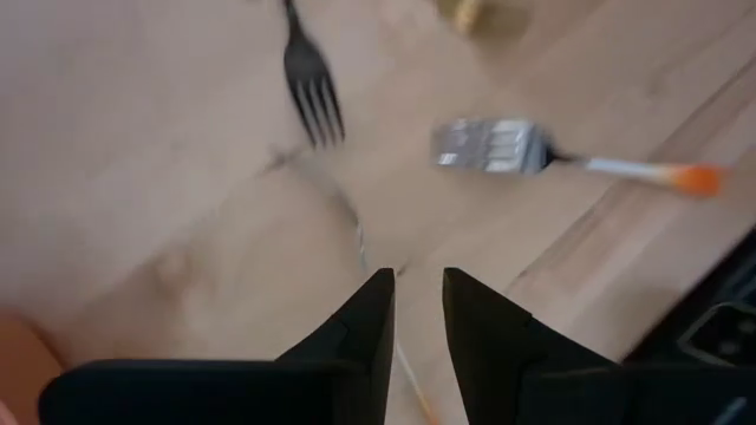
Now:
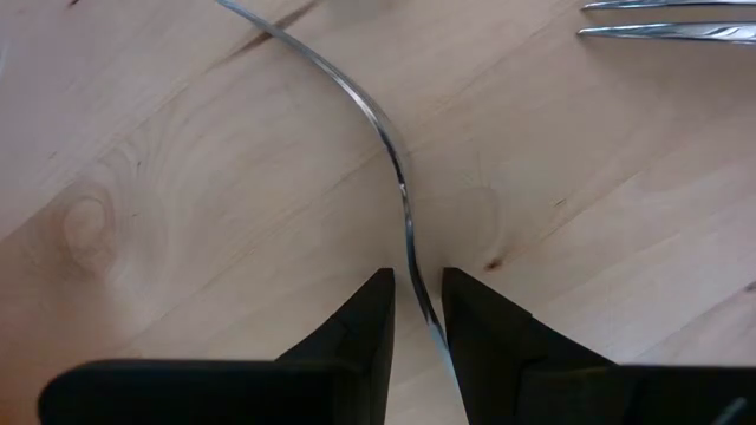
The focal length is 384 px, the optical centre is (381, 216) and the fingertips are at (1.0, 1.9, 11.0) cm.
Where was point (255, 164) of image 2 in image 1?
[276, 231]
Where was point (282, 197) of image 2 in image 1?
[290, 248]
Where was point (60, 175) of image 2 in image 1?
[160, 237]
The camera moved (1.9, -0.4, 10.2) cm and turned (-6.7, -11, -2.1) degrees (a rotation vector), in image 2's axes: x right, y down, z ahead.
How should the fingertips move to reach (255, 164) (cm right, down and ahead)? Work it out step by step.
In image 1: (276, 231)
Lens distortion: small
Without the rotation = (276, 231) rotated by (6.7, 11, 2.1) degrees = (352, 184)
Disparity in x = 352 − 255 = 97 px
Pixels from centre = 352 − 381 = -29 px
Depth = (focal length × move right − pixels from centre × move ahead) ÷ disparity = (384 × 1.9 − (-29) × 10.2) ÷ 97 = (729.6 − (-295.8)) ÷ 97 = 1025.4 ÷ 97 = 10.6 cm
Right of the camera = (x − centre x) × depth ÷ focal length = (255 − 381) × 10.6 ÷ 384 = -3.5 cm
Down from the camera = (y − centre y) × depth ÷ focal length = (164 − 216) × 10.6 ÷ 384 = -1.4 cm
Offset = (right, down, depth) − fingertips = (-3.5, -1.4, 10.6) − (1.0, 1.9, 11.0) = (-4.5, -3.3, -0.4) cm
Between the fingers? no
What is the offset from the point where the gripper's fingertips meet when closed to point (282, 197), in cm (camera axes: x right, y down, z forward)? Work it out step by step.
In image 1: (290, 248)
Lens distortion: small
Without the rotation = (290, 248) rotated by (6.7, 11, 2.1) degrees = (365, 201)
Disparity in x = 365 − 282 = 83 px
Pixels from centre = 365 − 381 = -16 px
Depth = (focal length × move right − pixels from centre × move ahead) ÷ disparity = (384 × 1.9 − (-16) × 10.2) ÷ 83 = (729.6 − (-163.2)) ÷ 83 = 892.8 ÷ 83 = 10.8 cm
Right of the camera = (x − centre x) × depth ÷ focal length = (282 − 381) × 10.8 ÷ 384 = -2.8 cm
Down from the camera = (y − centre y) × depth ÷ focal length = (197 − 216) × 10.8 ÷ 384 = -0.5 cm
Offset = (right, down, depth) − fingertips = (-2.8, -0.5, 10.8) − (1.0, 1.9, 11.0) = (-3.8, -2.4, -0.2) cm
Between the fingers? no
